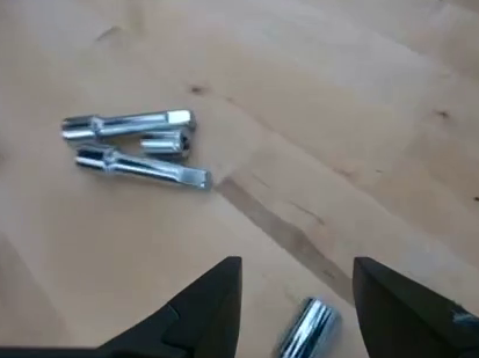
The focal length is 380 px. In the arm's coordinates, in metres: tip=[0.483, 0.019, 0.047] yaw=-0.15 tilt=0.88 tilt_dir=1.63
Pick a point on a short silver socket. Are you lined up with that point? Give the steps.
Short silver socket: pixel (305, 333)
Where the gripper would land if lowered vertically: (315, 297)
Gap right in the image ≈ -0.004 m
Gap up in the image ≈ -0.013 m
Image right, in the arm's axes = (cos(yaw), sin(yaw)) = (cos(-0.15), sin(-0.15)) = (0.989, -0.149)
Image up, in the arm's axes = (-sin(yaw), cos(yaw)) = (0.149, 0.989)
Move = gap right · image right + gap up · image up = -0.004 · (0.989, -0.149) + (-0.013) · (0.149, 0.989) = (-0.006, -0.012) m
Target = tip + move = (0.483, 0.019) + (-0.006, -0.012) = (0.477, 0.007) m
Distance to move = √((-0.006)² + (-0.012)²) = 0.013 m
Lined up (within 0.02 m)? 0.013 < 0.02, so yes
